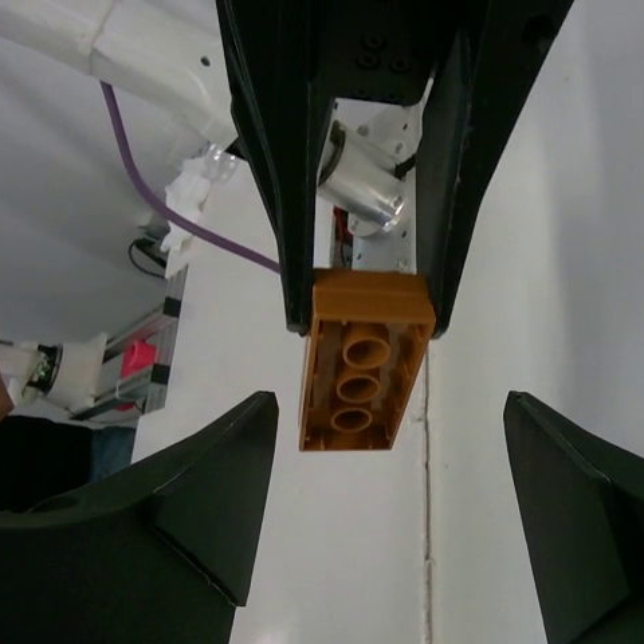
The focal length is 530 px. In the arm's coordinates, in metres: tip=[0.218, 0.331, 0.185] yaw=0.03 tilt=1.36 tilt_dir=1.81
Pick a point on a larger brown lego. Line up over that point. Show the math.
Larger brown lego: at (373, 318)
Spot straight below the gripper: (408, 410)
Offset right in the picture ≈ 0.013 m (measured in the arm's xy plane; from this camera angle, the point appears left of the landing spot)
Offset up in the picture ≈ 0.016 m
Picture right, in the arm's axes = (cos(yaw), sin(yaw)) = (cos(0.03), sin(0.03)) = (1.000, 0.030)
Picture up, in the arm's axes = (-sin(yaw), cos(yaw)) = (-0.030, 1.000)
Move = offset right × picture right + offset up × picture up = 0.013 × (1.000, 0.030) + 0.016 × (-0.030, 1.000) = (0.013, 0.016) m
Target = tip + move = (0.218, 0.331) + (0.013, 0.016) = (0.231, 0.347) m
Length of the move = √(0.013² + 0.016²) = 0.021 m
Lined up already (within 0.02 m)? 0.021 ≥ 0.02, so no
